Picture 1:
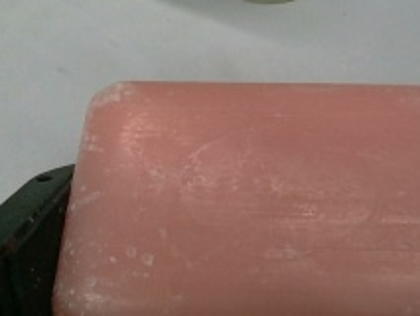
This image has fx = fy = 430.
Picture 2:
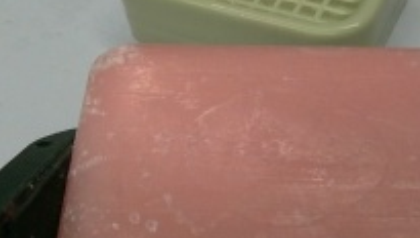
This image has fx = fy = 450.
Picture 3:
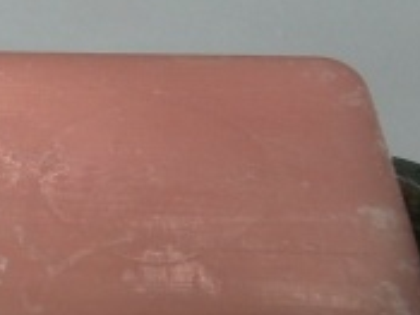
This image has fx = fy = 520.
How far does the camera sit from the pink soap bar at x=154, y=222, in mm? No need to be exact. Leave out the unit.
71

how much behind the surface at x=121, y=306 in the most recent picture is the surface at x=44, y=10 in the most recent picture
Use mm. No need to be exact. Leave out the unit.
177

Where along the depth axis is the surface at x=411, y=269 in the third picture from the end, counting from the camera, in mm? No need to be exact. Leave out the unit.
64

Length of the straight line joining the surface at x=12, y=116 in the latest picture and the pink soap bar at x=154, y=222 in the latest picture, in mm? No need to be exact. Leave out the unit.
27

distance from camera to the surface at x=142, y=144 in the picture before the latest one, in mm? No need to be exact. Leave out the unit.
77

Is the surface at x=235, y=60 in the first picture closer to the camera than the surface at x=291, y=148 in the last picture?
No

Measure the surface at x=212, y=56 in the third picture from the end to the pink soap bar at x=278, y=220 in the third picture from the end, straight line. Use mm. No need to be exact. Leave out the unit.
74

